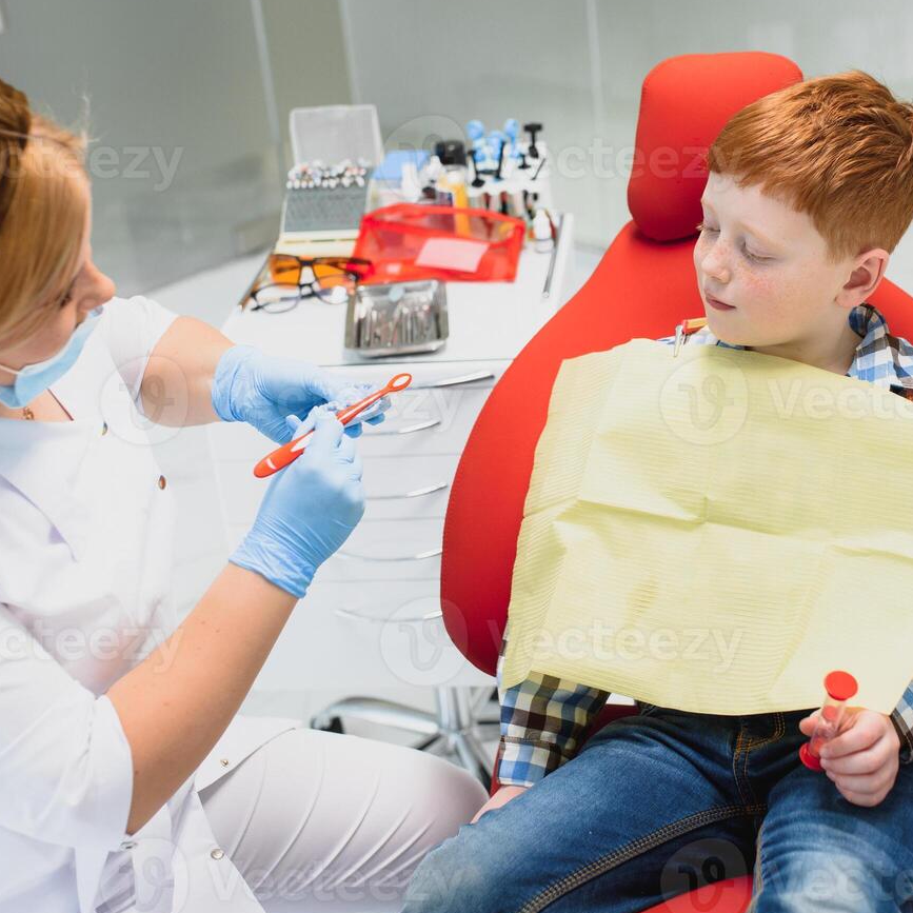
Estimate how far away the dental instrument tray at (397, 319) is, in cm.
190.2
